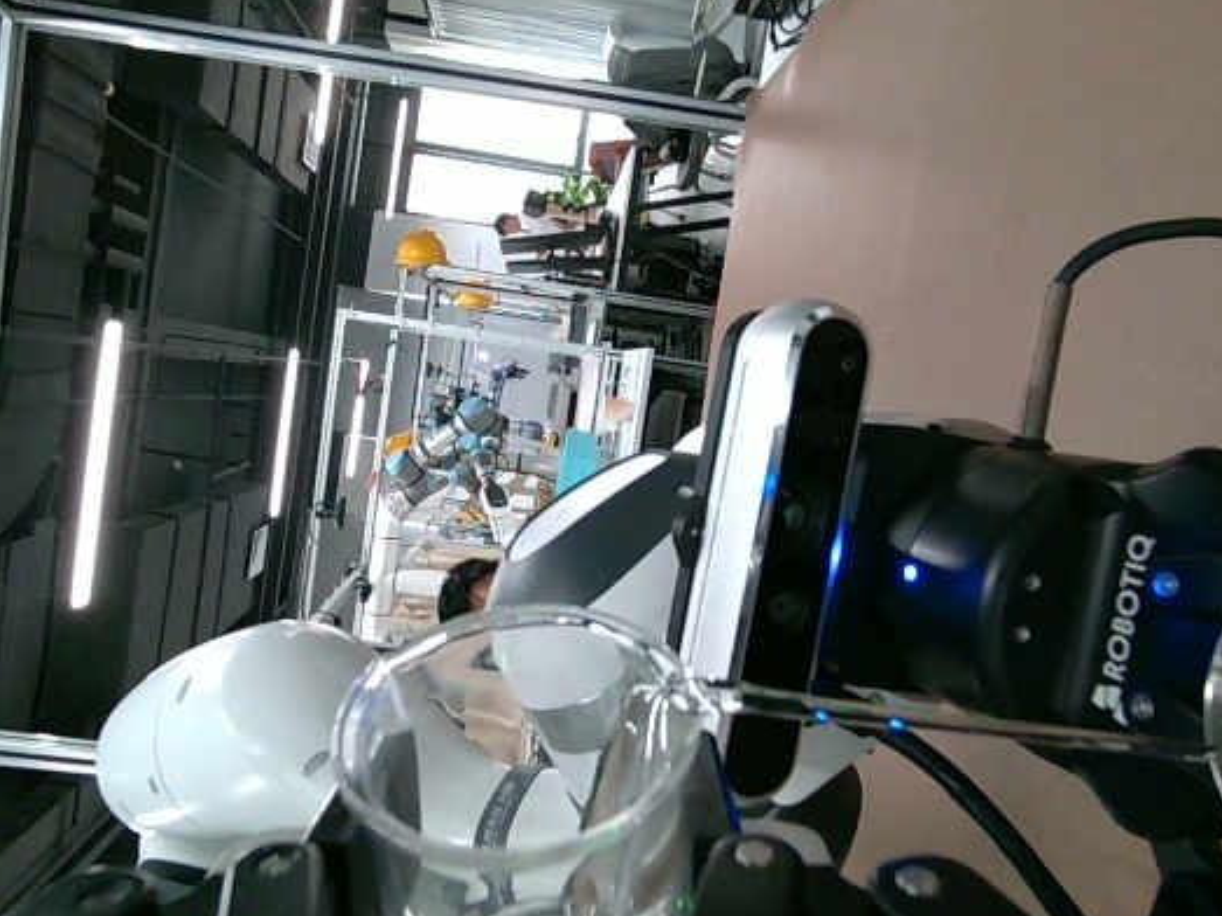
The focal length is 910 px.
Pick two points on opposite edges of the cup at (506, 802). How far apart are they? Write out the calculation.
Physical span ≈ 4.6 cm
Endpoints: (346, 802), (683, 802)
Apparent span = 683 - 346 = 337 px
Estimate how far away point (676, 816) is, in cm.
12.7
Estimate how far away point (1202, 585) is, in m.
0.18
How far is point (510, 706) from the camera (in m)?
0.16
